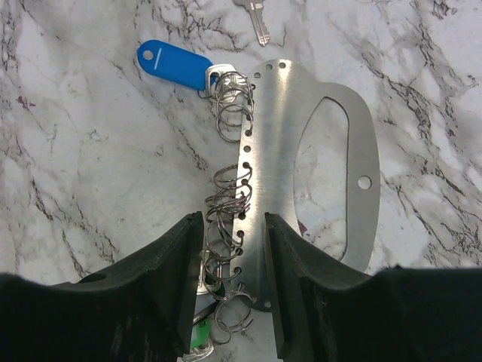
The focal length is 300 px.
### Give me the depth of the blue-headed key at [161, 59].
18.1 centimeters.

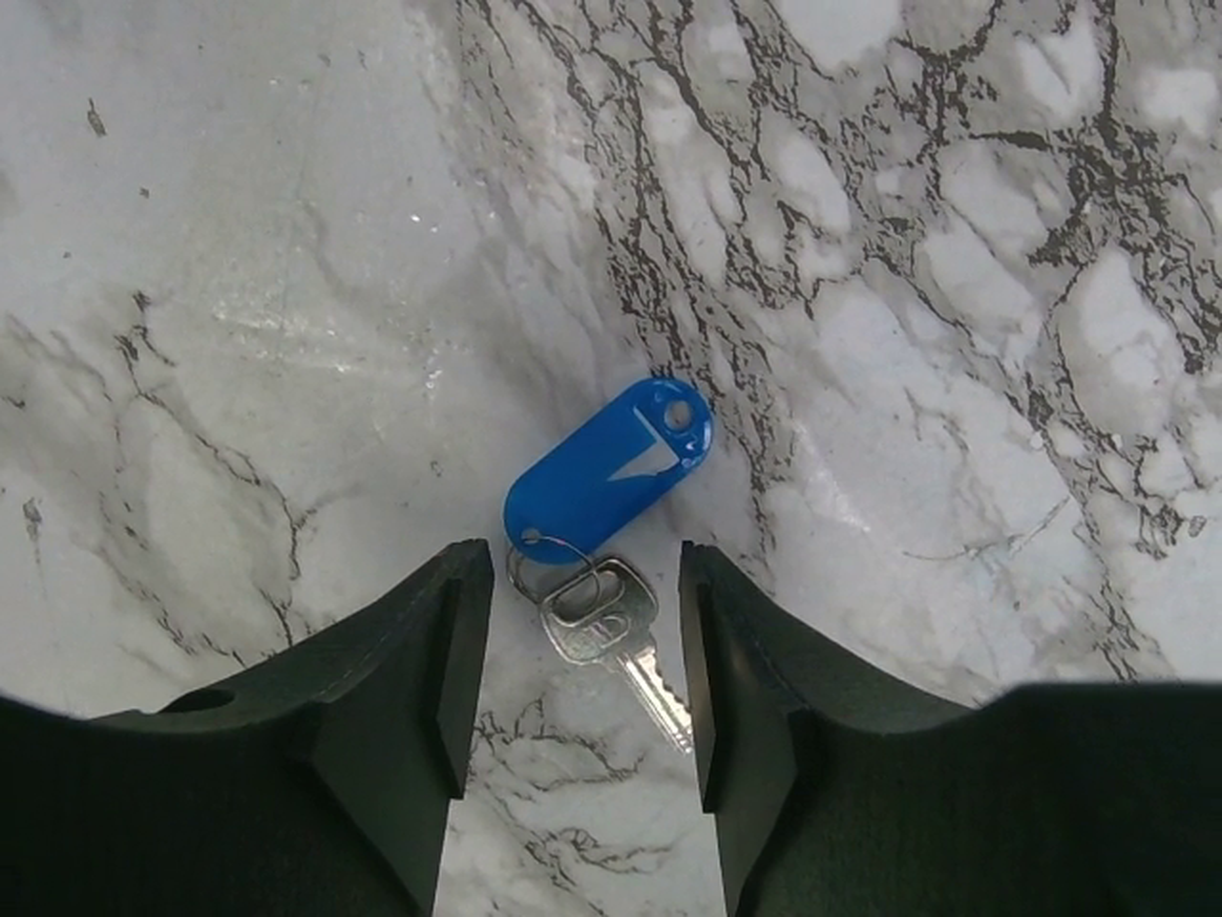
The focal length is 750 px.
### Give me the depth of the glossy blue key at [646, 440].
15.3 centimeters.

